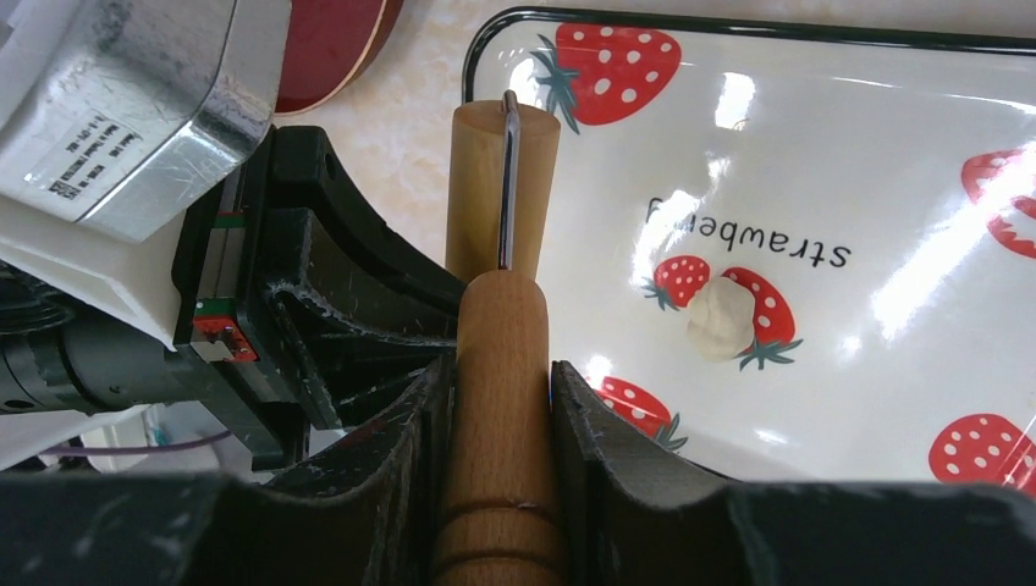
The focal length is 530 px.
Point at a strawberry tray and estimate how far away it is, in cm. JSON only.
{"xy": [797, 159], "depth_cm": 26.5}
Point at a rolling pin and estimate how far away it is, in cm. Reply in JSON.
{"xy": [501, 546], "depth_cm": 9.6}
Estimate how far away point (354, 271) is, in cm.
14.7
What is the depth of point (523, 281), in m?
0.165
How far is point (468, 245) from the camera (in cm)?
20.7
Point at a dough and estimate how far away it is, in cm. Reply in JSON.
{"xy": [721, 308], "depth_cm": 30.8}
